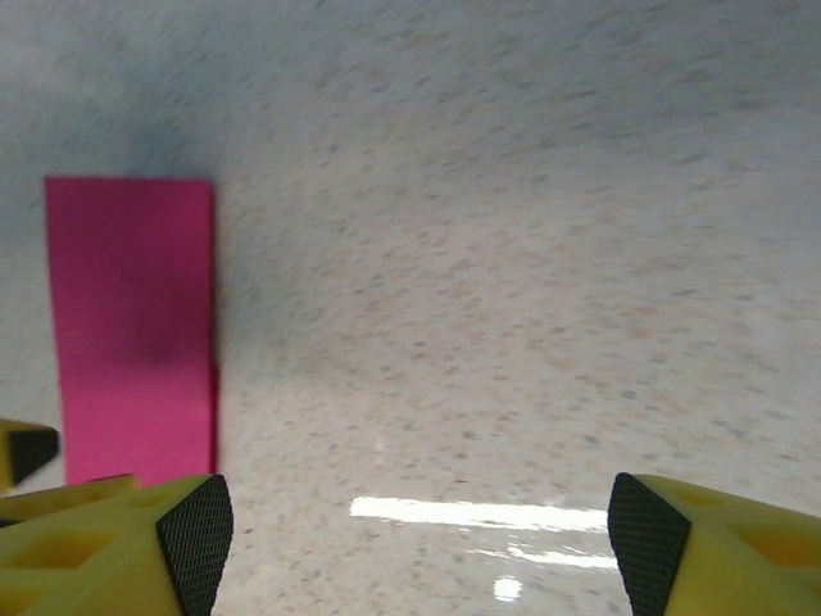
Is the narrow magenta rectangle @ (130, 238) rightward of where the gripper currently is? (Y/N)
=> N.
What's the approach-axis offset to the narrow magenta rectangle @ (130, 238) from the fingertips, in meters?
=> 0.193 meters.
